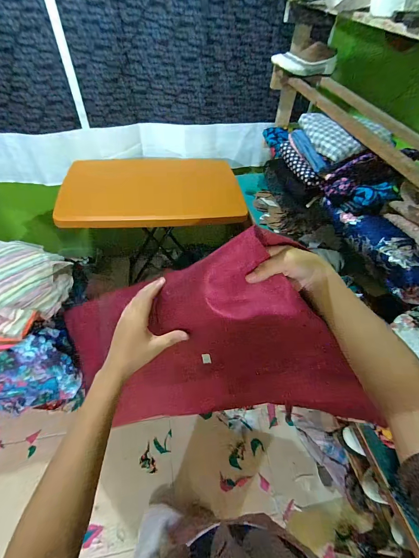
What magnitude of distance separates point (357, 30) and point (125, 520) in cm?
208.4

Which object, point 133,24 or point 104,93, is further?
point 104,93

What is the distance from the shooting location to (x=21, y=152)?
117.0 centimetres

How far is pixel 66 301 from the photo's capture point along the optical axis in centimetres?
104.2

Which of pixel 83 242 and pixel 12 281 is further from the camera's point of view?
pixel 83 242

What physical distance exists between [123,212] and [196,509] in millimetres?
1194

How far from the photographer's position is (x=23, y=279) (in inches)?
36.25

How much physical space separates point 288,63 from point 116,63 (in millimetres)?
653

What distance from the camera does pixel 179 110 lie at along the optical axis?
3.839ft

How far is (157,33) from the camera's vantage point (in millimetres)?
973

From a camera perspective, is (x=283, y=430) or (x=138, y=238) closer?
(x=283, y=430)

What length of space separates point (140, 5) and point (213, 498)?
1820mm

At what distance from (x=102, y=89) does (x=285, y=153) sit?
0.776m

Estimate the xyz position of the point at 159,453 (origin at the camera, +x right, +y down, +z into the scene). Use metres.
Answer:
(-0.204, 0.717, 1.142)

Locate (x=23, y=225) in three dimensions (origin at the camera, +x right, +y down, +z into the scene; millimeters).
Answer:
(-1045, -308, 1525)

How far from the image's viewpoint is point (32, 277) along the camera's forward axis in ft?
3.072

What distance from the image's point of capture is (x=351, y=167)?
71.5 cm

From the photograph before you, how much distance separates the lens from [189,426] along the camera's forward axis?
119.5 cm

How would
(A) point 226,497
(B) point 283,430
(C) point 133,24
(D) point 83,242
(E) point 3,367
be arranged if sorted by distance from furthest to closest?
(D) point 83,242, (B) point 283,430, (A) point 226,497, (C) point 133,24, (E) point 3,367

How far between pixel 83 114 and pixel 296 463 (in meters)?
1.677

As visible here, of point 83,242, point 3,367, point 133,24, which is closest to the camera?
point 3,367

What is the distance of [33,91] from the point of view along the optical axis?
992mm

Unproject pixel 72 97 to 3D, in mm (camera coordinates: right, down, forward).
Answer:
(-539, -720, 1047)
